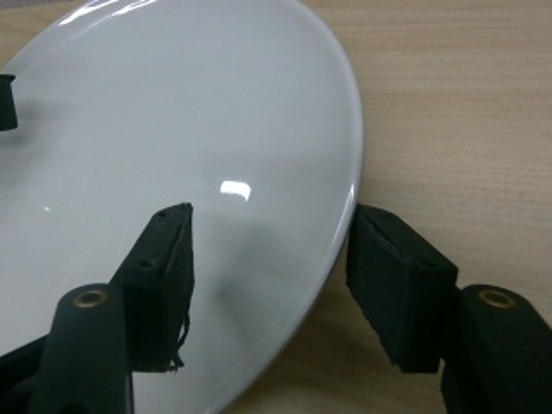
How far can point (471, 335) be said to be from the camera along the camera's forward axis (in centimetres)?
6.5

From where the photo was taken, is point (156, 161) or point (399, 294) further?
point (156, 161)

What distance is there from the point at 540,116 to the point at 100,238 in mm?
172

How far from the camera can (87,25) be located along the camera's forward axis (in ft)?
0.627

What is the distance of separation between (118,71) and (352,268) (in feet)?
0.516

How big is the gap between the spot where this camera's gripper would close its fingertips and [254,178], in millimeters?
24

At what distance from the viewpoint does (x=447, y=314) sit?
7.3 cm

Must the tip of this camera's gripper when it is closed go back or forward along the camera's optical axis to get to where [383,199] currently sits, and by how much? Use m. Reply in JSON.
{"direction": "forward", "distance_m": 0.028}

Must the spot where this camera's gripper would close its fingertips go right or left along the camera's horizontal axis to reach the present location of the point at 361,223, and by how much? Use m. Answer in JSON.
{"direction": "right", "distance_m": 0.022}

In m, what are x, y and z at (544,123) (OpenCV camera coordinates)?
(0.091, -0.028, 0.136)

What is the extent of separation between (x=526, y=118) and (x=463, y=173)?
0.029m

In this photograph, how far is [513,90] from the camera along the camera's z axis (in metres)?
0.143

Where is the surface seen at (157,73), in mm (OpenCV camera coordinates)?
(-57, -65, 176)

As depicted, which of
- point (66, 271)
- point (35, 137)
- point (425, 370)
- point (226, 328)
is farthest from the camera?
point (35, 137)

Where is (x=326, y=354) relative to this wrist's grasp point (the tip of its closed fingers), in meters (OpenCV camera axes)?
(0.019, 0.042, 0.012)

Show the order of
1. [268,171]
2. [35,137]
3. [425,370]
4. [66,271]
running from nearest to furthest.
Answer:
1. [425,370]
2. [268,171]
3. [66,271]
4. [35,137]

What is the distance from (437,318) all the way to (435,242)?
0.062 metres

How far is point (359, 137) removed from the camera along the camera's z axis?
105mm

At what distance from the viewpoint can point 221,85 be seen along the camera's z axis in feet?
0.532

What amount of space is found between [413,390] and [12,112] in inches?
7.85

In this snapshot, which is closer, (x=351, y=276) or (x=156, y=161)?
(x=351, y=276)

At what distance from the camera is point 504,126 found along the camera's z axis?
13.9 centimetres

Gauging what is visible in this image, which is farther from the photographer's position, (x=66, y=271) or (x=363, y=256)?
(x=66, y=271)

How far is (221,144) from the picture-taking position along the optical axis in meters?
0.151

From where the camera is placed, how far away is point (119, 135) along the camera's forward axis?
0.173m

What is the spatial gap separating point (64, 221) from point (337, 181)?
0.418ft

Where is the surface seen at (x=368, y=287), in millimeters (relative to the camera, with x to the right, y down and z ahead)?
(20, 18, 86)
